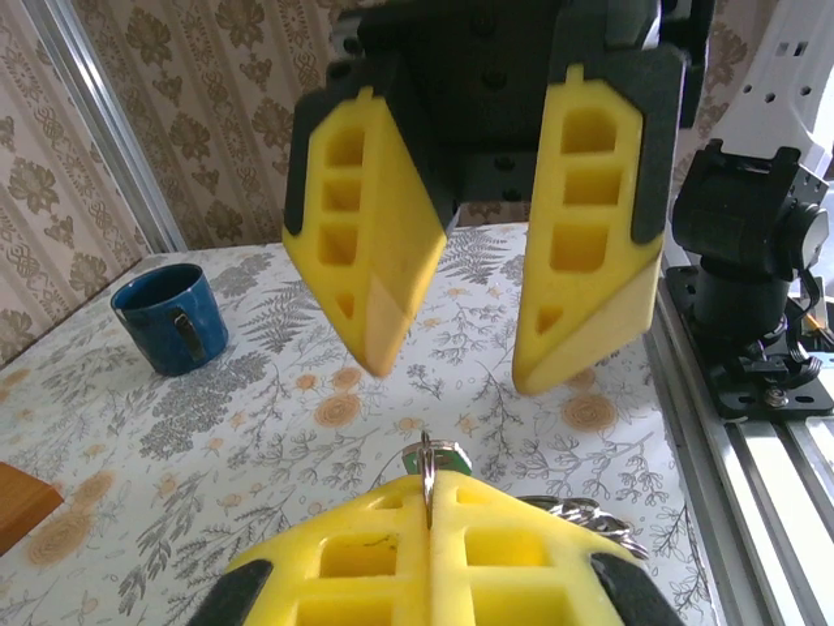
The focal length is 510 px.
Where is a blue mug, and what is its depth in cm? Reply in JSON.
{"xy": [166, 307], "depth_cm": 46.6}
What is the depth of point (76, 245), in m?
0.711
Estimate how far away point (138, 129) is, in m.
0.763
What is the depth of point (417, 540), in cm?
6.8
